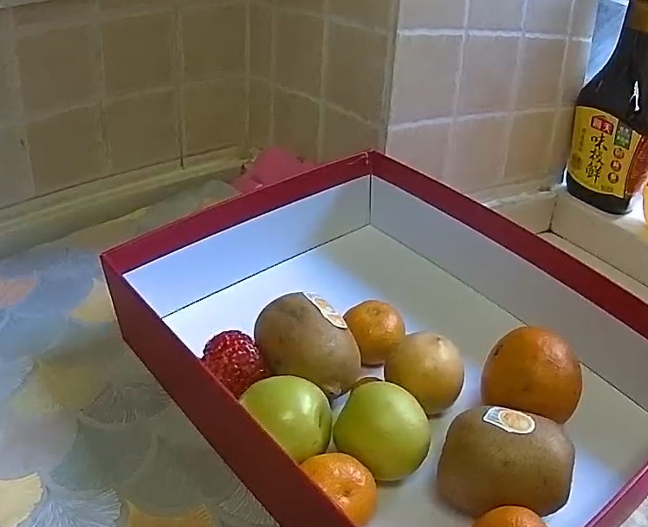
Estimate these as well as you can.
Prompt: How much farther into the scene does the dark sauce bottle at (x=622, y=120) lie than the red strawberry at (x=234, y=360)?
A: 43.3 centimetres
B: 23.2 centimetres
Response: B

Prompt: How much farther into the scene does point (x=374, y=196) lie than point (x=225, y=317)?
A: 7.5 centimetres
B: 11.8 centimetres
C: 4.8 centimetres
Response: A

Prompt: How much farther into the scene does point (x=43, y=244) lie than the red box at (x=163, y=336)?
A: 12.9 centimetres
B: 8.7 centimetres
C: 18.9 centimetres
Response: C

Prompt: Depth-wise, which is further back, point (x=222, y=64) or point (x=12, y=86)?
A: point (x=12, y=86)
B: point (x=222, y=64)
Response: B

